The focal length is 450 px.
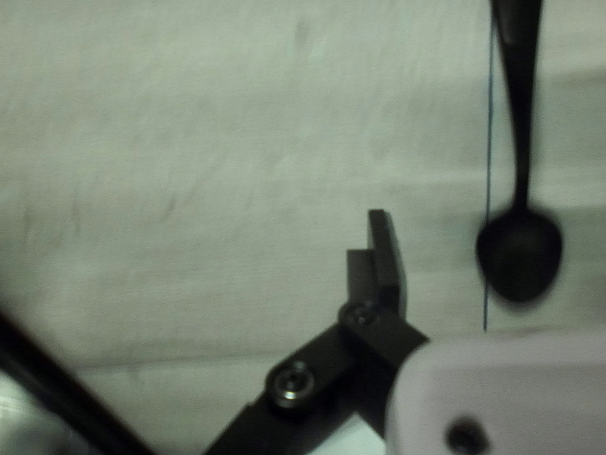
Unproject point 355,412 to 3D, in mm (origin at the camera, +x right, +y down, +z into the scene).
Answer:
(13, 46, 113)

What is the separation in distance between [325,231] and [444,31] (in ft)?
0.355

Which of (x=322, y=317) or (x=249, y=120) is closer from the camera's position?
(x=249, y=120)

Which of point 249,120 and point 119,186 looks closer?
point 249,120

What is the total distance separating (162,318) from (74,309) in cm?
5.4

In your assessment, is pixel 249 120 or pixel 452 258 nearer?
pixel 249 120

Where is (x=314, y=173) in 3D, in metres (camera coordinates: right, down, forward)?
(0.005, -0.025, 0.209)

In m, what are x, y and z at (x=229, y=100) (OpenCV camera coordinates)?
(-0.029, -0.052, 0.189)

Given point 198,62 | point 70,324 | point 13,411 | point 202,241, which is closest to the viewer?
point 198,62

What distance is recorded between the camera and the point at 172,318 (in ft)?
0.958

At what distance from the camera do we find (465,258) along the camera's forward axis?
0.234 metres

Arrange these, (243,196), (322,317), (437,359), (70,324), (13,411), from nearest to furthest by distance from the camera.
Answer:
(437,359) < (243,196) < (322,317) < (70,324) < (13,411)

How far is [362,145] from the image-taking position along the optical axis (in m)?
0.196

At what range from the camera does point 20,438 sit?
1.288 ft

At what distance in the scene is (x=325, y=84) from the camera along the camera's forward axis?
0.180 metres

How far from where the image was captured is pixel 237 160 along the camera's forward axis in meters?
0.208

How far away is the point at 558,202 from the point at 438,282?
75 mm

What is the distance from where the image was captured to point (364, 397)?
4.38 inches

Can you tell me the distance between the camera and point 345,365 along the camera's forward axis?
0.338 ft

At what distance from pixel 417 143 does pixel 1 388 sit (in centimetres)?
36.0

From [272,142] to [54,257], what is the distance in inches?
5.86

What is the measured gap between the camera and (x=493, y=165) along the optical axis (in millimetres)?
195

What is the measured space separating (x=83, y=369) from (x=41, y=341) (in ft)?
0.121
